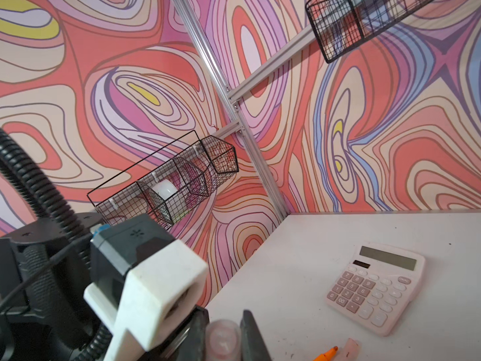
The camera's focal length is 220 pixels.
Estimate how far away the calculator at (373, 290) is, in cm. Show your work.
Physical span ≈ 14.8 cm
Edges: (354, 320), (401, 249)
Apparent span = √((401 - 354)² + (320 - 249)²) = 85 px
Distance = focal length · physical span / apparent span = 220 · 14.8 / 85 = 38.3 cm
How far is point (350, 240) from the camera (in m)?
0.55
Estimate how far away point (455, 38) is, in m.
0.38
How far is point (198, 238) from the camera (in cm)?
72.0
